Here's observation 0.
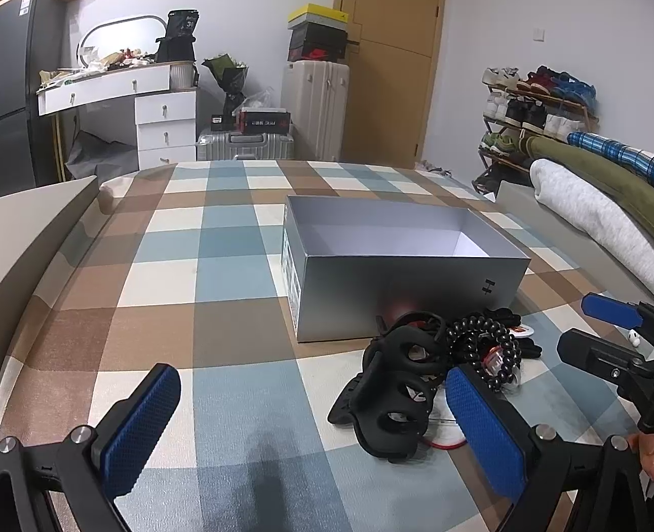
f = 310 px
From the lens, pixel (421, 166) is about 89.9 inches away.
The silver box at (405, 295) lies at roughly 7.6 inches from the camera.
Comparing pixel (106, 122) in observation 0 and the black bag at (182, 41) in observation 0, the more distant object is pixel (106, 122) in observation 0.
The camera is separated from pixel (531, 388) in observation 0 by 7.1 inches.
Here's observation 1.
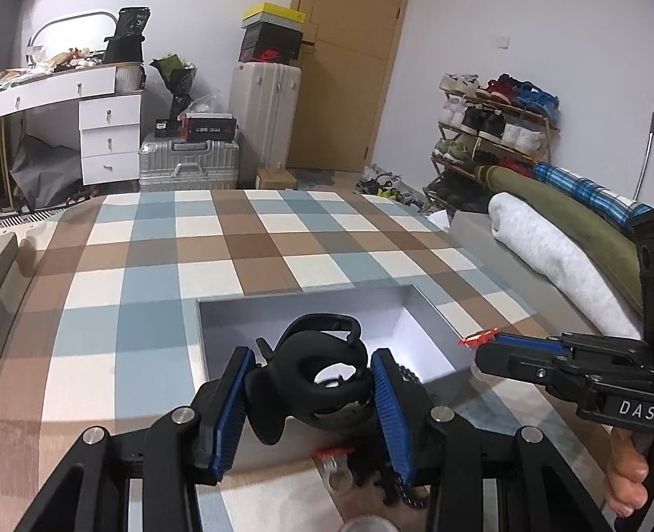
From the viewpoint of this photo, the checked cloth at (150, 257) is 12.7 inches away.
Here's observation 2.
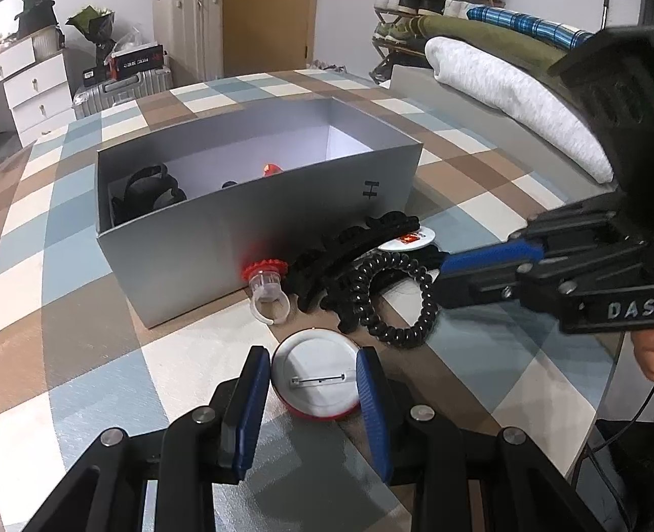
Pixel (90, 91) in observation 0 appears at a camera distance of 42.7 inches.
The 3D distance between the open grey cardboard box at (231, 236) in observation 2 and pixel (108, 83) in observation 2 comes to 55.4 inches.
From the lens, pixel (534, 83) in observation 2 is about 11.2 inches away.
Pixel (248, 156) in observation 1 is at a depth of 61.7 inches.
